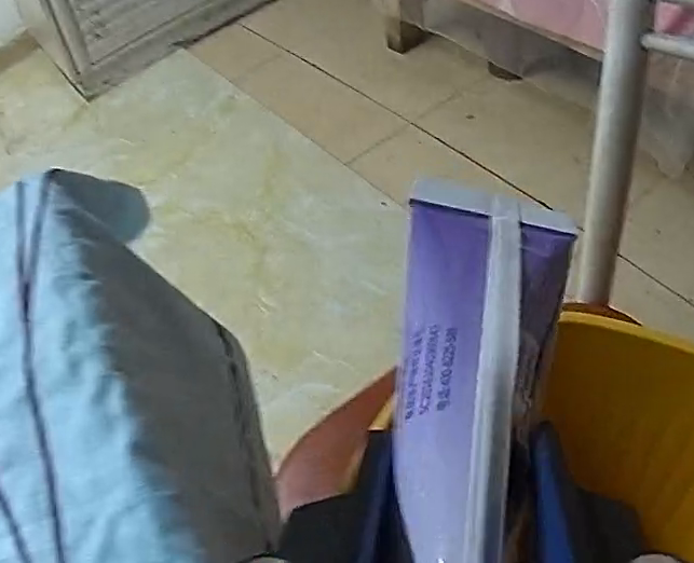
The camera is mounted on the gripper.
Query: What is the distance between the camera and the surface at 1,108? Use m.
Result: about 1.86 metres
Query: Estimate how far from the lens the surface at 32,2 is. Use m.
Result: about 1.63 metres
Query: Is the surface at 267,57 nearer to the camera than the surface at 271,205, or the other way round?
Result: the surface at 271,205
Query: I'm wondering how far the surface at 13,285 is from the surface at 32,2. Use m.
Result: about 1.81 metres
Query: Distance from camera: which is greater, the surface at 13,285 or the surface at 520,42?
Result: the surface at 520,42
